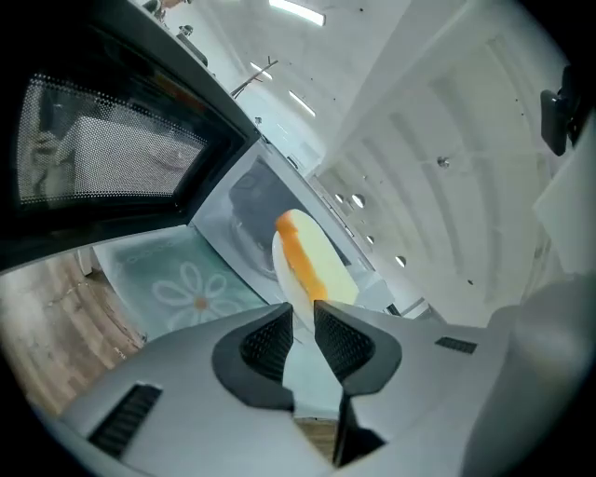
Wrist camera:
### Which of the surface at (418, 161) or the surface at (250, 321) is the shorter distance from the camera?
surface at (250, 321)

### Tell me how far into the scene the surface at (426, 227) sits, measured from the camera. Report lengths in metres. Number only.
3.36

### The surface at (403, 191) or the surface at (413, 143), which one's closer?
surface at (413, 143)

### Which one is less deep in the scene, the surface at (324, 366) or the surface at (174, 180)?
surface at (174, 180)

